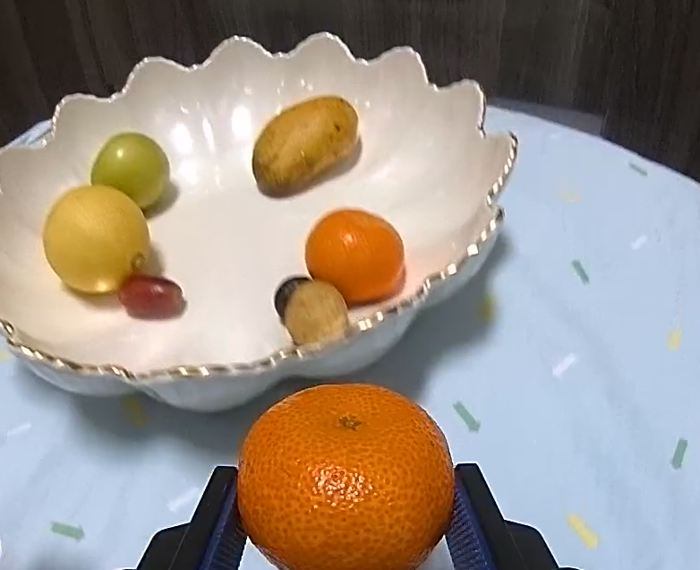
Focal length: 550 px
Please tell me the depth of the surface at (55, 69) as seen from the camera. 0.620 m.
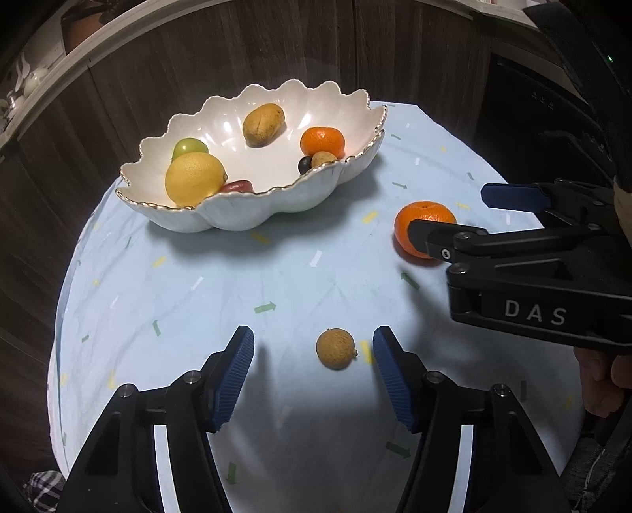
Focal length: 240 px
Please tell me the depth of the surface at (381, 335) as seen from the camera. 0.106 m.
